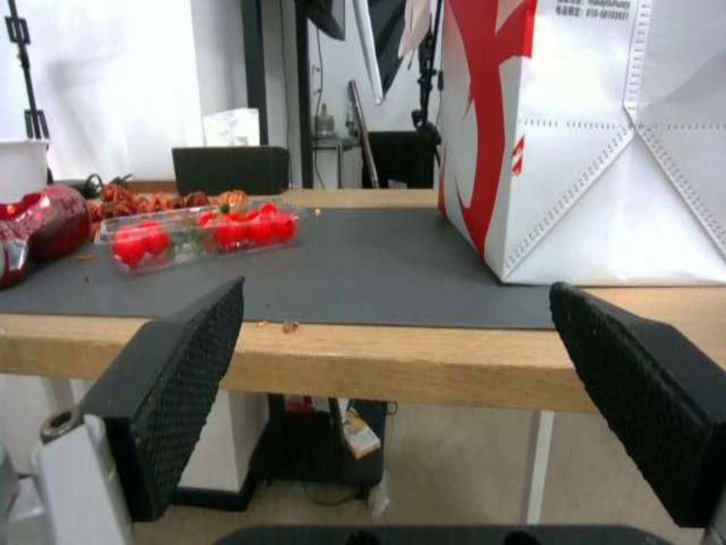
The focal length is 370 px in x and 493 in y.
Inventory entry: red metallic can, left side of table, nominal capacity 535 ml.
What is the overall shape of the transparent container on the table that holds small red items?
The transparent container has an elongated, roughly rectangular shape.
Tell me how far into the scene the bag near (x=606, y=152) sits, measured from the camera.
28.2 centimetres
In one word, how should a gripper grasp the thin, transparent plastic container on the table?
Gently
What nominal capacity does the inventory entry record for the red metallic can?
The recorded nominal capacity is 535 ml.
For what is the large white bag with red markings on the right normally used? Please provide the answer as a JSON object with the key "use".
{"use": "carrying goods"}
